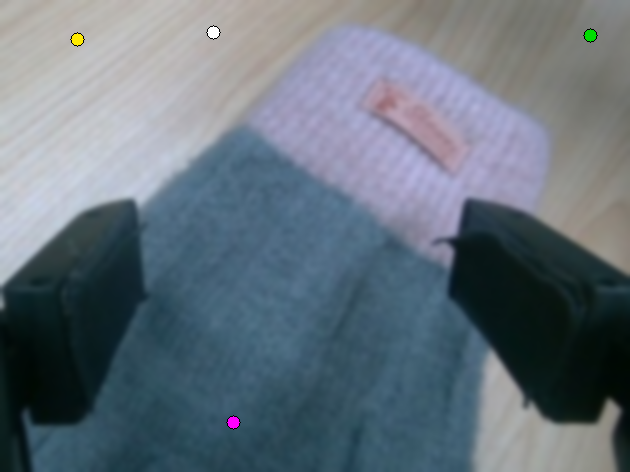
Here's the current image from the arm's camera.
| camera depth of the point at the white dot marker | 17.7 centimeters. |
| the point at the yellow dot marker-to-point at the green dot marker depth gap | 8.4 centimeters. |
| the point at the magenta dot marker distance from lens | 10.3 centimeters. |
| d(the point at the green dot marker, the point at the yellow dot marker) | 23.6 centimeters. |
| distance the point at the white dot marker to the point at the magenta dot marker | 14.4 centimeters. |
